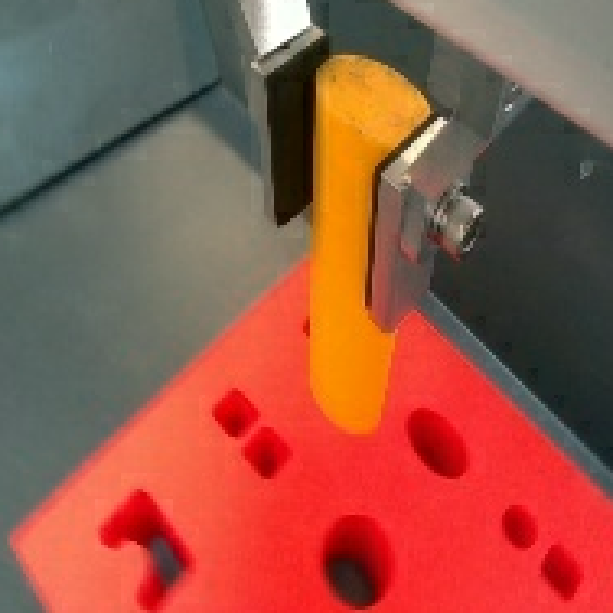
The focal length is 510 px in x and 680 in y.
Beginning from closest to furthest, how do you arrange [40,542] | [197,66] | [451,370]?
[40,542] < [451,370] < [197,66]

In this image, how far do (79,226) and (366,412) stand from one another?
0.987 feet

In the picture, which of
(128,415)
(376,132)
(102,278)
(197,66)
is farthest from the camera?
(197,66)

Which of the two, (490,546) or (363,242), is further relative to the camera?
(490,546)

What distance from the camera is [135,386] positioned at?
1.108ft

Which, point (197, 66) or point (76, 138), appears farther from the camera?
point (197, 66)

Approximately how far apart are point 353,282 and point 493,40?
86 mm

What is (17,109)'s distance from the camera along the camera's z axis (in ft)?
1.331

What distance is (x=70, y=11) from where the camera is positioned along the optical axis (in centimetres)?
42.8

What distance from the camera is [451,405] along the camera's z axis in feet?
0.947

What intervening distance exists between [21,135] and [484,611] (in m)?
0.410

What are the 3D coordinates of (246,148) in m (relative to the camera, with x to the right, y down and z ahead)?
(-0.053, -0.104, 0.457)

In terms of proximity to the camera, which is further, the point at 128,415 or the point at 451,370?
the point at 128,415

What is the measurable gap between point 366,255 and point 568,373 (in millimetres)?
257

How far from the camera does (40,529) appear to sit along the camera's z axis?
9.49 inches

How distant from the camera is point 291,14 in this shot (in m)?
0.129

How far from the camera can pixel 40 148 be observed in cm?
41.3

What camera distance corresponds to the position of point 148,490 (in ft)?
0.831

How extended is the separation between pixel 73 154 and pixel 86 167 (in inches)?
0.47

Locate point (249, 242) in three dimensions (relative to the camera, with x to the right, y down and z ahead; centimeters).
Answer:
(-4.4, -3.7, 40.4)

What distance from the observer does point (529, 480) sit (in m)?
0.270

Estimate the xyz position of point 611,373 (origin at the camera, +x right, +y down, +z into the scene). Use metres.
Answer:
(0.196, 0.032, 0.318)

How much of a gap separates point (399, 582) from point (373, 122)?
17.9 centimetres
